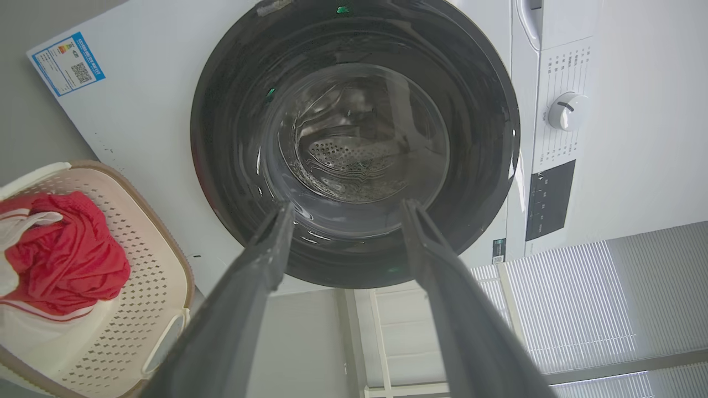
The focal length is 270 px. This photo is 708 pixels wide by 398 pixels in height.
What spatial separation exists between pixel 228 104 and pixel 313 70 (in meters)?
0.131

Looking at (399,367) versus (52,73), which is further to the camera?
(399,367)

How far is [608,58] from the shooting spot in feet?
1.259

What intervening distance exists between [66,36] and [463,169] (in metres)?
0.638

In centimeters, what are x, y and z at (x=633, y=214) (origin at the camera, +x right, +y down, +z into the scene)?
(59.3, 4.6, 54.1)

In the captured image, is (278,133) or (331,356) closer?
(278,133)

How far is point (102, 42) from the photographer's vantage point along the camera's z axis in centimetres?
38.1

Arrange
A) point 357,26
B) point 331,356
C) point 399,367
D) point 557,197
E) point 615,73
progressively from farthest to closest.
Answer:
point 399,367 > point 331,356 > point 557,197 > point 615,73 > point 357,26

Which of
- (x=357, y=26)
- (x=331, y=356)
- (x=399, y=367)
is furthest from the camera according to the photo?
(x=399, y=367)

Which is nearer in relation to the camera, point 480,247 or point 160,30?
point 160,30

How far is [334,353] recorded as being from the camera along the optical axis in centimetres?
146.4

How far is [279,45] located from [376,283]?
1.398 feet

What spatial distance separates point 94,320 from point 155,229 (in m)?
0.191

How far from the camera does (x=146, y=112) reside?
43.3cm

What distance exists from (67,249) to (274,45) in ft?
1.265

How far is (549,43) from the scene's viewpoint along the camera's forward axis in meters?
0.365

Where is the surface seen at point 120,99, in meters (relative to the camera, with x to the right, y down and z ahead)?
(-0.374, -0.150, 0.423)

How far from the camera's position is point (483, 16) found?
1.150 ft

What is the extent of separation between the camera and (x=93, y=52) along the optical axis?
1.274 feet

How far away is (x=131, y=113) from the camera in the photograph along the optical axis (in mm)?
435

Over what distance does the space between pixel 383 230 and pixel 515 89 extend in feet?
1.025

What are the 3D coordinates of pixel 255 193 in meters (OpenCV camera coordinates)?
(-0.164, 0.002, 0.463)

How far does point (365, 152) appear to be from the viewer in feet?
1.644
